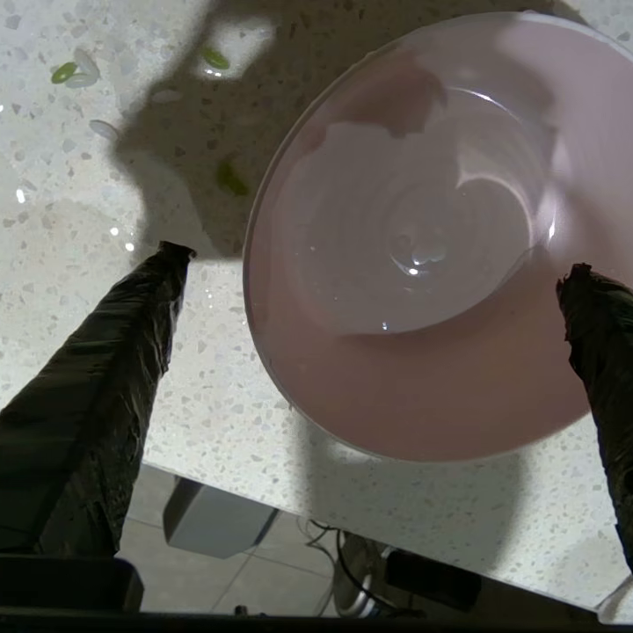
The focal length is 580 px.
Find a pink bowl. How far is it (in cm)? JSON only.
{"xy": [593, 176], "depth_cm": 16.6}
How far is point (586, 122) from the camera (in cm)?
15.6
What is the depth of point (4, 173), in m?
0.175
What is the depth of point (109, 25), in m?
0.159
